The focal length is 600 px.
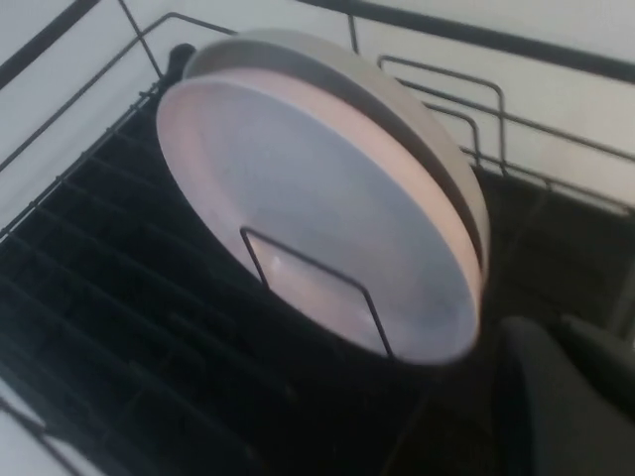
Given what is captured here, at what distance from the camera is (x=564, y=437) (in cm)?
6.8

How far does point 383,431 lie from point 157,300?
18.5 centimetres

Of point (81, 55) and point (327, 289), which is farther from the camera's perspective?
point (81, 55)

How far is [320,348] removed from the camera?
1.222 ft

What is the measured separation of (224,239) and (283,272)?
42 mm

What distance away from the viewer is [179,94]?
0.951ft

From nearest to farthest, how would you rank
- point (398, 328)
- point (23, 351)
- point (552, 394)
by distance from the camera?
point (552, 394) < point (398, 328) < point (23, 351)

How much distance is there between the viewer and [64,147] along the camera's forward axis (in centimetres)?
52.2

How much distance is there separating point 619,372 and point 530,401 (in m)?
0.017

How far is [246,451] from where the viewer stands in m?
0.339

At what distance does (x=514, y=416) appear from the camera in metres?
0.101

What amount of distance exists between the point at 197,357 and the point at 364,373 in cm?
11.0

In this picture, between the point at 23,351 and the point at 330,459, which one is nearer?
the point at 330,459

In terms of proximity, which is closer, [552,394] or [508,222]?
[552,394]

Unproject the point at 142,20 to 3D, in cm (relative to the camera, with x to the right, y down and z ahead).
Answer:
(-14.7, -19.8, 53.1)

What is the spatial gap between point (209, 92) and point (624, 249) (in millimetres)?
259

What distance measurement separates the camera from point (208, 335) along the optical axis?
390 millimetres

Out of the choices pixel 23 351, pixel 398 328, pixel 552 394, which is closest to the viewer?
pixel 552 394

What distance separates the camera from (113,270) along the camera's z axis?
449 mm

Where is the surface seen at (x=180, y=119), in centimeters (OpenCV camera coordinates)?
(-6.6, -6.4, 30.9)

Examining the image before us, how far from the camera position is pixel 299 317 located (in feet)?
1.269

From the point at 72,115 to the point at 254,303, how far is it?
252mm

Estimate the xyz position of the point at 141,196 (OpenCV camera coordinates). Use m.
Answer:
(-0.136, -0.039, 0.487)
